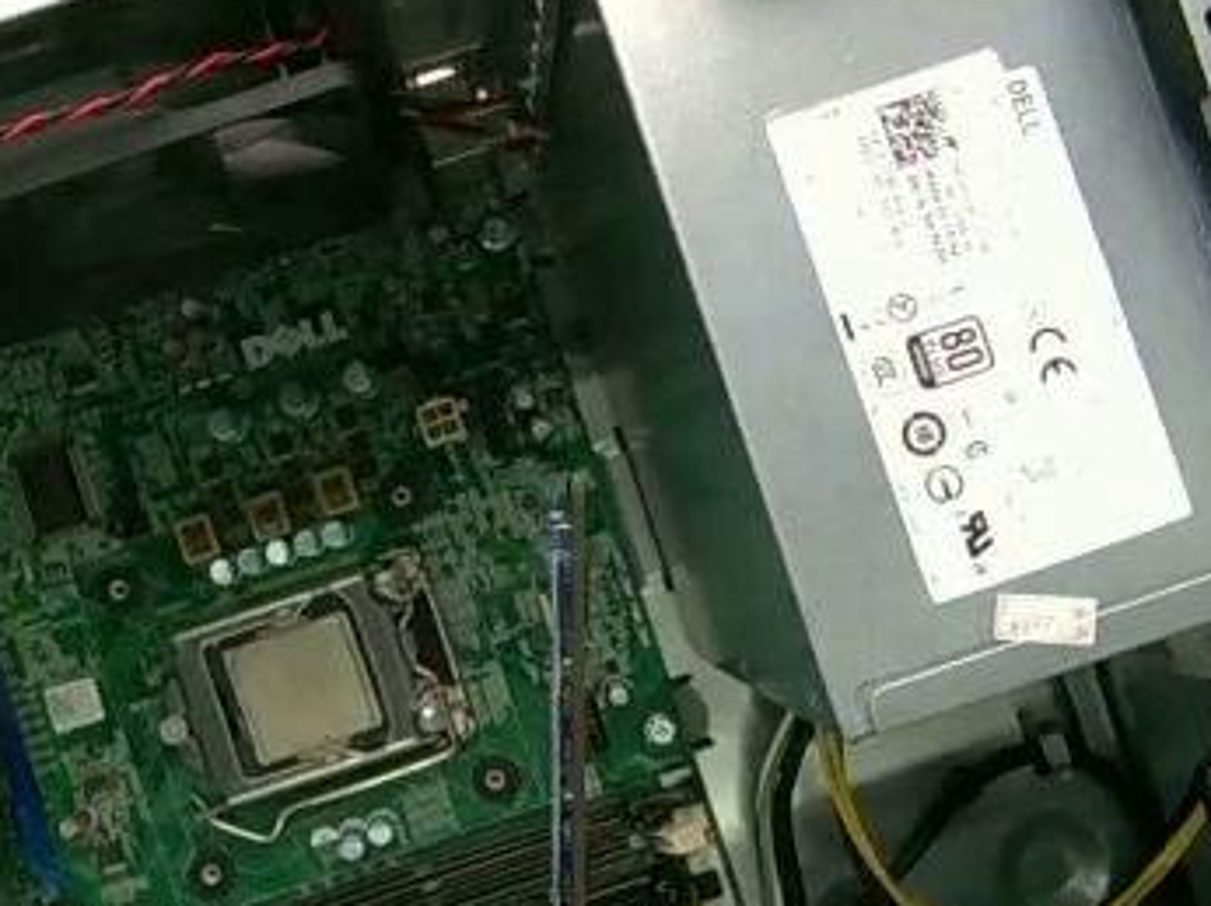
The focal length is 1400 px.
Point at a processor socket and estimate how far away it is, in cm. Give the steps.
Position in the image: (320, 690)
Endpoints: (190, 726), (447, 646)
Apparent size = √((447 − 190)² + (726 − 646)²) = 269 px
Real size ≈ 6.7 cm
Depth = focal length × real size ÷ apparent size = 1400 × 6.7 ÷ 269 = 34.9 cm
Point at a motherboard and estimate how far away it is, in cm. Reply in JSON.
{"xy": [99, 659], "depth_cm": 34.9}
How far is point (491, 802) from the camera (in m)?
0.349
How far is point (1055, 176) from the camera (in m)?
0.212
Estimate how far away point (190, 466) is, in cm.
35.1
